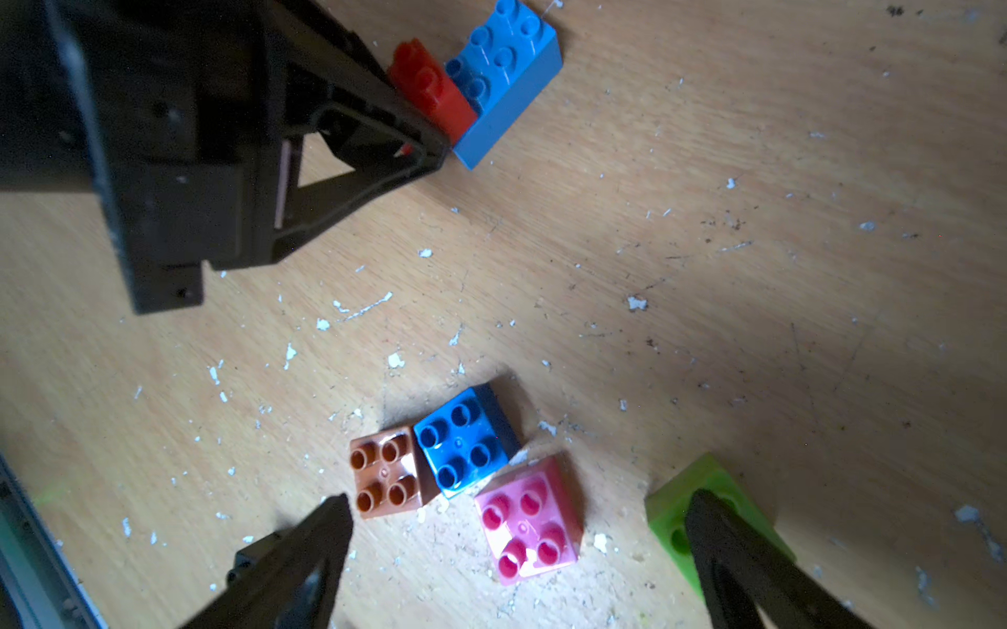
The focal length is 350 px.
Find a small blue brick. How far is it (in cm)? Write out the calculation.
Location: (467, 437)
Opposite edges: (446, 404), (487, 476)
Apparent size = sqrt((487 - 446)^2 + (476 - 404)^2) = 83 px
True size: about 3.1 cm
Depth = focal length * true size / apparent size = 350 * 3.1 / 83 = 13.1 cm
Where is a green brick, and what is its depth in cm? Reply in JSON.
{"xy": [704, 475], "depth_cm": 12.0}
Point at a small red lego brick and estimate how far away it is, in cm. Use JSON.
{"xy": [417, 75], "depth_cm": 13.2}
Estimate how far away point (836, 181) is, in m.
0.130
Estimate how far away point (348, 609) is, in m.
0.170
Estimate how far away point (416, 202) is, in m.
0.182
